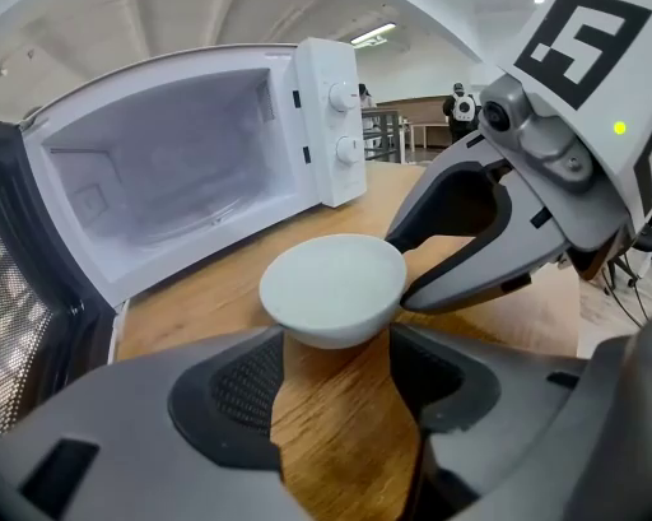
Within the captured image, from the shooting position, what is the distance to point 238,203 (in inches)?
10.86

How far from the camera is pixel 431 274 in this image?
10.3cm

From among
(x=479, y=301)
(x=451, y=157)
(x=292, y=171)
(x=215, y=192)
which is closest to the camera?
(x=479, y=301)

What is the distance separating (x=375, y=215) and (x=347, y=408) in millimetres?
249

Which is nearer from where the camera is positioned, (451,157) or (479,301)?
(479,301)

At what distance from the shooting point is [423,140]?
3763 millimetres

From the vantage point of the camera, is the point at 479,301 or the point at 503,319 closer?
the point at 479,301

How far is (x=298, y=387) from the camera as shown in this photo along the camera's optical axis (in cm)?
12.0

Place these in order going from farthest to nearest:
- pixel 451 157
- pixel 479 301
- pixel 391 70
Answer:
pixel 391 70, pixel 451 157, pixel 479 301

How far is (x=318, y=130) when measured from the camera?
0.226m

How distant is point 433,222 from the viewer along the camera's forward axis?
0.138m

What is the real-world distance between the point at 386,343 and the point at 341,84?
304 millimetres

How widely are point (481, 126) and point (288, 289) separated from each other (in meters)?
0.165

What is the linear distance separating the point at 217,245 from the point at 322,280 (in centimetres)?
18.7

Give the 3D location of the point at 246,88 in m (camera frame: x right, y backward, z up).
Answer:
(-0.117, -0.197, 0.237)

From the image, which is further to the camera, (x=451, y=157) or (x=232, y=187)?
(x=232, y=187)

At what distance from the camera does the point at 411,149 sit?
3.926 meters

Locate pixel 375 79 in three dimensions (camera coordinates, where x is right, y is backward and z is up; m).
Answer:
(1.200, -3.483, 4.520)

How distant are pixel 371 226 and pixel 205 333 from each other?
236 mm

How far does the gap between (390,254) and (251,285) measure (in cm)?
15.4

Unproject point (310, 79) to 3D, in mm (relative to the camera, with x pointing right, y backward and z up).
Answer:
(-24, -183, 231)

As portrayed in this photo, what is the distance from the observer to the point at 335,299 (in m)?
0.110

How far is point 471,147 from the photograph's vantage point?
0.096 metres
